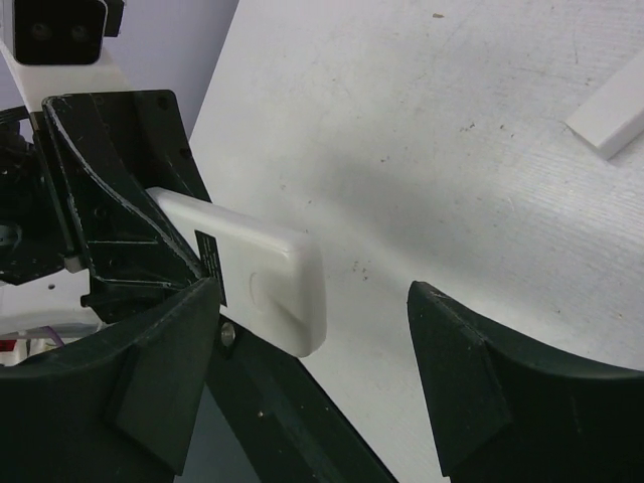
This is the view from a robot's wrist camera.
camera-to-spot at (281, 329) distance: 16 cm
camera-to-spot at (299, 348) distance: 16 cm
camera-to-spot at (212, 302) distance: 14 cm
